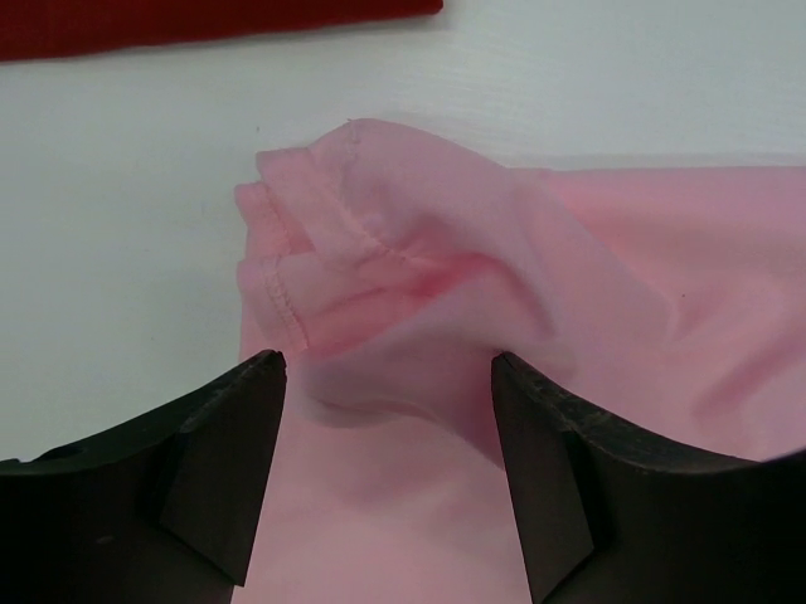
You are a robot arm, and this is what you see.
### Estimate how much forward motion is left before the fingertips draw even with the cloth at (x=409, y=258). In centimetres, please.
Approx. 3.1 centimetres.

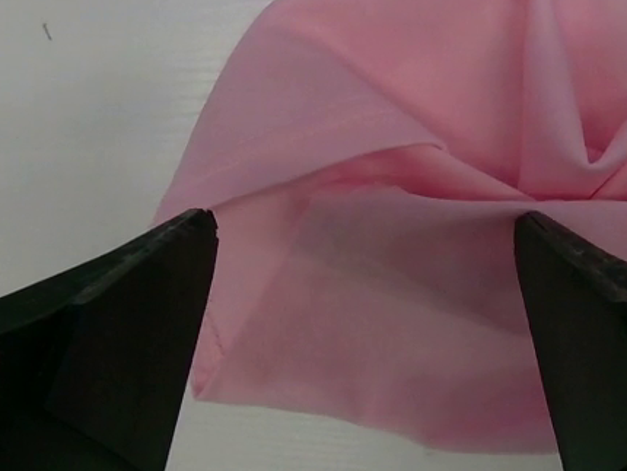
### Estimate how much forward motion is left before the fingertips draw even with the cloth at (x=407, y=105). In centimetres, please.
Approx. 4.4 centimetres.

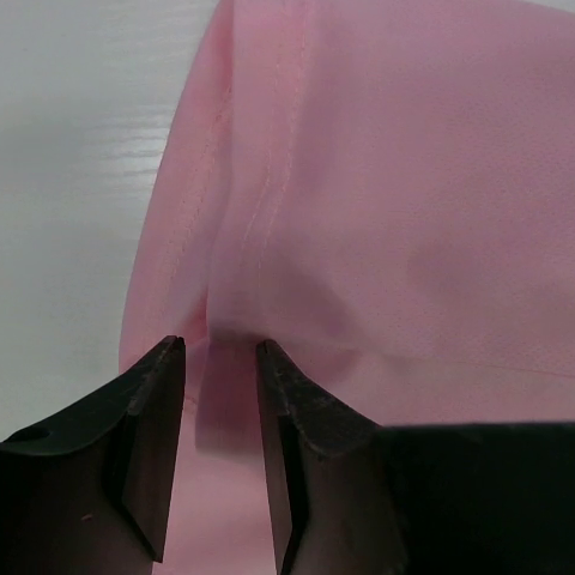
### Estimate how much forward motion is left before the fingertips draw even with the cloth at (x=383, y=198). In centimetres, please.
Approx. 2.5 centimetres.

